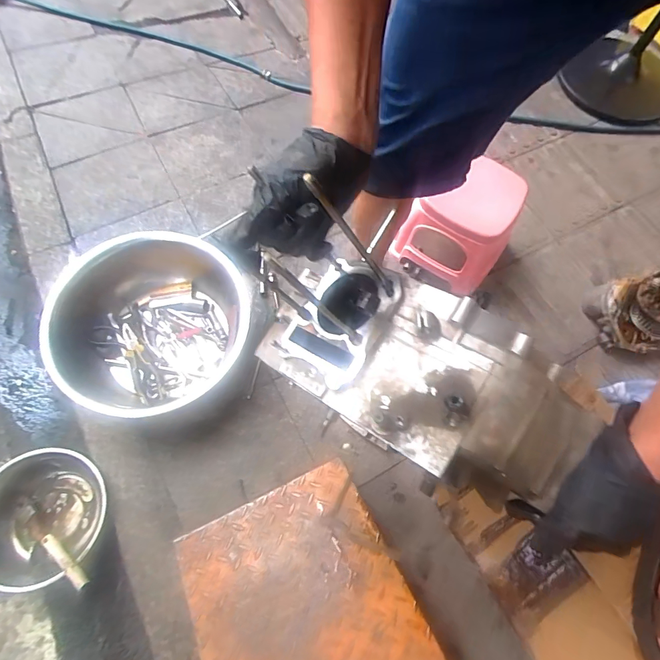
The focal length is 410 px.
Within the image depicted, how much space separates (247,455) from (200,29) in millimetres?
1524

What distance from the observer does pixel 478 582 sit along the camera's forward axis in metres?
0.823

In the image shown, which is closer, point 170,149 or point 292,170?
point 292,170

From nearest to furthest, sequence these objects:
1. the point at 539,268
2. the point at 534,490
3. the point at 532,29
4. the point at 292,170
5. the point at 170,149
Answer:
1. the point at 292,170
2. the point at 534,490
3. the point at 532,29
4. the point at 539,268
5. the point at 170,149

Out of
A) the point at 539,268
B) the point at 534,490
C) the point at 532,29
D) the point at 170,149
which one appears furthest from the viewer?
the point at 170,149

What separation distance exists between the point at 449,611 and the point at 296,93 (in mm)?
1442

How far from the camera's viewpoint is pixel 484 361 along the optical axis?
1.138 ft

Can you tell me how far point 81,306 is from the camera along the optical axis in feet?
2.920

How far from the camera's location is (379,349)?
0.382 meters

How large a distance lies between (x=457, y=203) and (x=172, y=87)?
3.491ft

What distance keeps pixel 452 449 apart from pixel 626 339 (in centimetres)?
92.2

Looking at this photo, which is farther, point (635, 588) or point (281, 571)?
point (281, 571)

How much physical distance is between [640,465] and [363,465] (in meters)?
0.659

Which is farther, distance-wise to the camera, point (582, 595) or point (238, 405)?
point (238, 405)

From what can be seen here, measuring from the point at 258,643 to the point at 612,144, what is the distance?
161.4 centimetres

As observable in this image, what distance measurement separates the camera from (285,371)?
41.8 cm

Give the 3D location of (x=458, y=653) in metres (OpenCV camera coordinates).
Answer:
(0.237, 0.597, 0.759)

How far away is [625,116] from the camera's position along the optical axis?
1.346m

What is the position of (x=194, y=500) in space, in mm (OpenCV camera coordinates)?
(-281, 352, 851)

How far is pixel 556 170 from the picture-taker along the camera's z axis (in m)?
1.252

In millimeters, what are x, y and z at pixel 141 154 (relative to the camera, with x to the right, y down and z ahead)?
(-554, -514, 1206)

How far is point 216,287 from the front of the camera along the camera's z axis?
3.298 feet

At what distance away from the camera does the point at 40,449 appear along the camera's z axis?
856 mm
